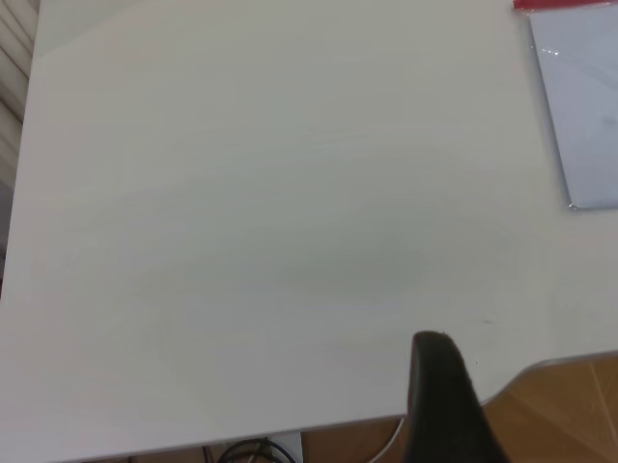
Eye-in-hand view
Q1. Find the depth of the surface at column 411, row 241. Report lengths in meters.
A1. Close to 0.507 m.

Q2. Find the depth of the surface at column 100, row 328. Report lengths in meters.
A2. Close to 0.510 m.

Q3. Find the depth of the surface at column 445, row 133. Report lengths in meters.
A3. Close to 0.546 m.

Q4. Find the depth of the surface at column 192, row 191. Report lengths in meters.
A4. Close to 0.554 m.

Q5. Find the depth of the surface at column 94, row 366. Report lengths in meters.
A5. Close to 0.497 m.

Q6. Find the depth of the surface at column 188, row 228. Report lengths in meters.
A6. Close to 0.539 m.

Q7. From this vantage point, how far off is the surface at column 55, row 362? Report lengths in meters.
A7. I'd say 0.503 m.

Q8. Give me the direct distance from the surface at column 188, row 228 to the surface at column 445, row 133. Report lengths in meters.
A8. Somewhere around 0.251 m.

